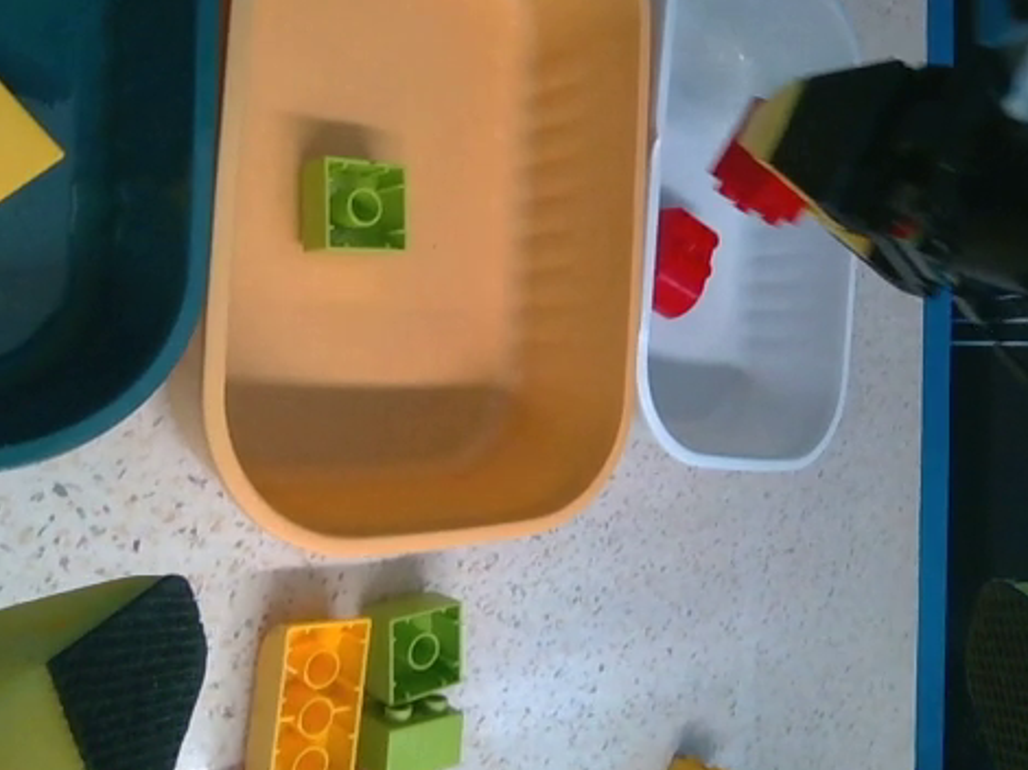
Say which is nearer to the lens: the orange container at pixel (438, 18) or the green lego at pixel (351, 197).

The green lego

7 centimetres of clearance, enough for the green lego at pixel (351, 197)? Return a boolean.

True

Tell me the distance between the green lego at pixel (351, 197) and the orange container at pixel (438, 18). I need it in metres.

0.096 metres

